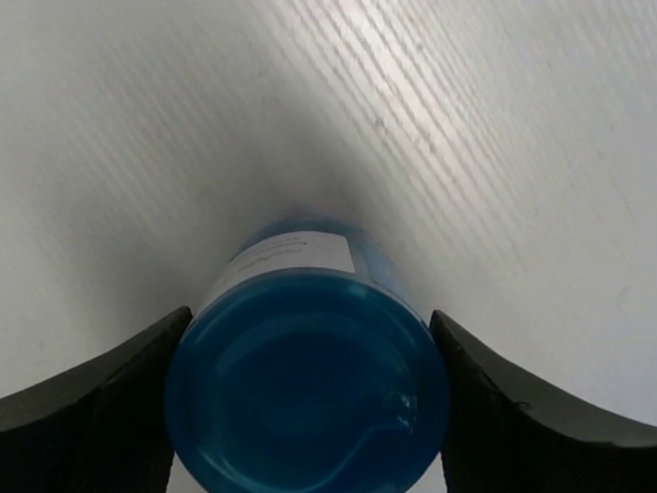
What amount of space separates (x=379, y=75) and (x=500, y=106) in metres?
0.04

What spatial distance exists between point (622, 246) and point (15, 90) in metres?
0.21

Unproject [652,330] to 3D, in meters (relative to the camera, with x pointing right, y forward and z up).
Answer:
(0.123, 0.195, -0.032)

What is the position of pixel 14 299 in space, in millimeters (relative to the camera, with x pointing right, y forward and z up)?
(-114, 189, -19)

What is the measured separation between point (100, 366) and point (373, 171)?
11.0 cm

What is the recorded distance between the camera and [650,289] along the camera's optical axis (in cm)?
19.1

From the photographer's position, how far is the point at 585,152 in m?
0.18

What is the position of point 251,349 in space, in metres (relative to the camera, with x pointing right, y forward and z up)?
(-0.017, 0.113, -0.022)

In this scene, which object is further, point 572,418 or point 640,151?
point 640,151

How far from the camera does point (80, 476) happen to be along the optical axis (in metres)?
0.08

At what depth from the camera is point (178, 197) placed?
0.591 ft

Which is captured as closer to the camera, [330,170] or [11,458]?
[11,458]

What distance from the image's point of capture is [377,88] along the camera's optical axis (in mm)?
171

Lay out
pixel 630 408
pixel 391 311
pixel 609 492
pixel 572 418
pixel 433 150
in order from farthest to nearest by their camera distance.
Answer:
1. pixel 630 408
2. pixel 433 150
3. pixel 391 311
4. pixel 572 418
5. pixel 609 492

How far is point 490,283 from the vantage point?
0.621 ft

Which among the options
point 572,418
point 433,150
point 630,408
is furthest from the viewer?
point 630,408

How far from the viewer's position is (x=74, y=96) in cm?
17.1

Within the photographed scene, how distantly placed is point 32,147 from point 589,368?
0.711 feet

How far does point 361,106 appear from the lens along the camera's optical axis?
173 millimetres

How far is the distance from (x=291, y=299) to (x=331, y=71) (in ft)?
0.29

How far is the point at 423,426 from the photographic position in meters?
0.11

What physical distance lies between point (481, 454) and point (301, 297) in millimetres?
47

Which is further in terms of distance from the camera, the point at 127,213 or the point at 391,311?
the point at 127,213
